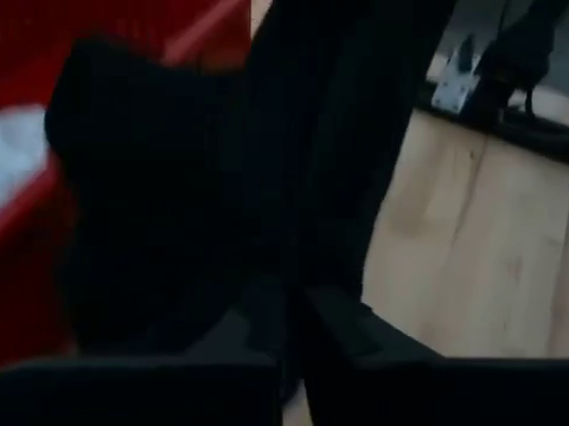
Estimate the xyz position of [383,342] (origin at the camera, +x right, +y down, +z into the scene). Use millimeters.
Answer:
(16, 21, 64)

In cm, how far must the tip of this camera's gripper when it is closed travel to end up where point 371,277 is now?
41.1

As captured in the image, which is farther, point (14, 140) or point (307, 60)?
point (14, 140)

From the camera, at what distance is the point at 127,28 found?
2.018ft

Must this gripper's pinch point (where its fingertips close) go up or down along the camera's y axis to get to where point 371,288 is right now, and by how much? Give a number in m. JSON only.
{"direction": "down", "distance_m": 0.075}

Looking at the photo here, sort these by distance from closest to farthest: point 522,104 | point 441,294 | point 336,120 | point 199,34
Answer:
point 336,120
point 199,34
point 441,294
point 522,104

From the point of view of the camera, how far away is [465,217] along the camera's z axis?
57.1 centimetres

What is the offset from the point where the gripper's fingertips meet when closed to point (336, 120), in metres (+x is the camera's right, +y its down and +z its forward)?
(0.015, -0.055, 0.037)

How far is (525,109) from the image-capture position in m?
0.68

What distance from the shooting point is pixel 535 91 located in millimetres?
744

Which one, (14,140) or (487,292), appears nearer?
(14,140)

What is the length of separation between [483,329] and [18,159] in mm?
557

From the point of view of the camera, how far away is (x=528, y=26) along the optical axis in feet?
1.80

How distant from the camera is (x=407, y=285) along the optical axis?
19.63 inches

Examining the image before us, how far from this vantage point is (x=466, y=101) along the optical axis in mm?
682

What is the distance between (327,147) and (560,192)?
621mm

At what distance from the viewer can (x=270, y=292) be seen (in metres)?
0.08

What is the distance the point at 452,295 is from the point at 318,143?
422mm

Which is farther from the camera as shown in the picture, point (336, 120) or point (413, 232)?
point (413, 232)

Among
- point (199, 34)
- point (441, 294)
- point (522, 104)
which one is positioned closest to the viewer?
point (199, 34)

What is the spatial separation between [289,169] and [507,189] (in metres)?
0.57

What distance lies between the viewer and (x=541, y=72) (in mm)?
561

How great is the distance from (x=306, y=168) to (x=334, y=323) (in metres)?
0.09

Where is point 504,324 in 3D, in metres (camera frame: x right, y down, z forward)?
(0.268, 0.137, 0.479)

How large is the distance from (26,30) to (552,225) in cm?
83.8

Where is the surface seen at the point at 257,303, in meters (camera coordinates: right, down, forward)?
(-0.006, 0.019, 0.078)

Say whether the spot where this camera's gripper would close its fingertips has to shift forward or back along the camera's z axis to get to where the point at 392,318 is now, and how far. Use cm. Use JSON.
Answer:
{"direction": "forward", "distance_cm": 36.1}
